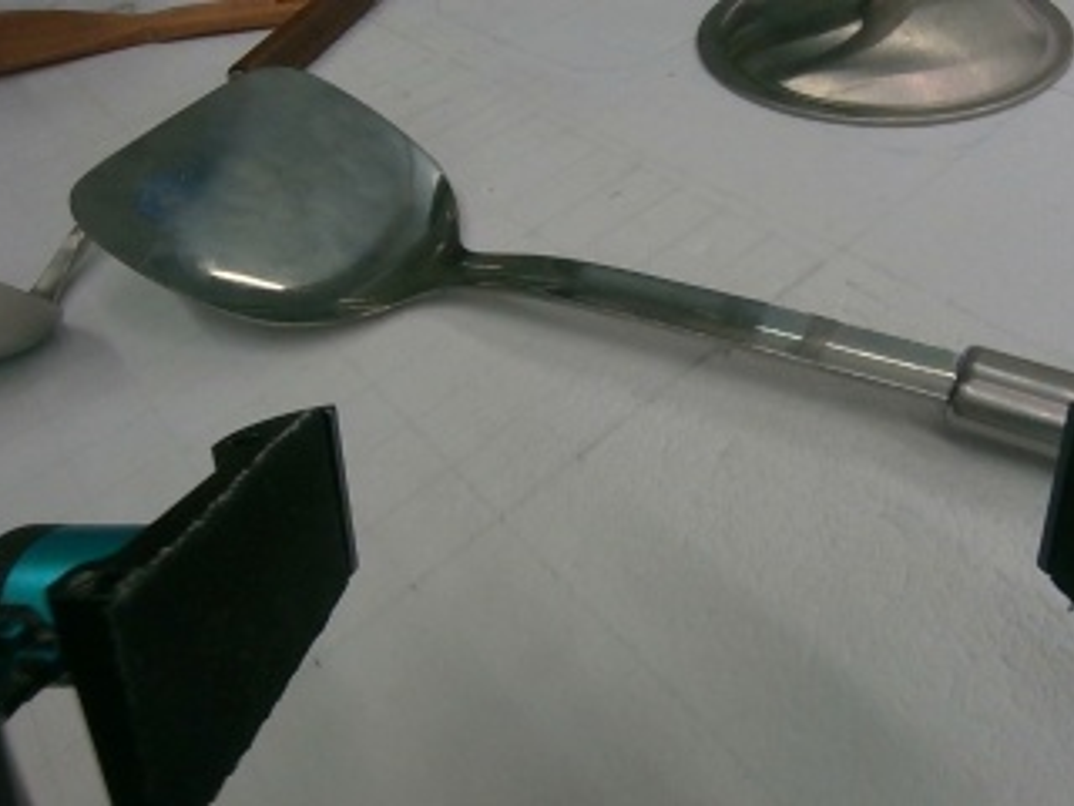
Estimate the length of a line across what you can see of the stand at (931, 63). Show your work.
Actual size ~ 13.2 cm
Edge pixels: (703, 63), (1068, 63)
Apparent size = 1068 - 703 = 365 px
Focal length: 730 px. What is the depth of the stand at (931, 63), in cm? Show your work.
Depth = focal length * actual size / apparent size = 730 * 13.2 / 365 = 26.4 cm
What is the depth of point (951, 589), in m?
0.143
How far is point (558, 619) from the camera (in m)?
0.147
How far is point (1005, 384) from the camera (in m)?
0.160
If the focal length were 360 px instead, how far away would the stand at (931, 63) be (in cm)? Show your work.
Depth = focal length * actual size / apparent size = 360 * 13.2 / 365 = 13.0 cm
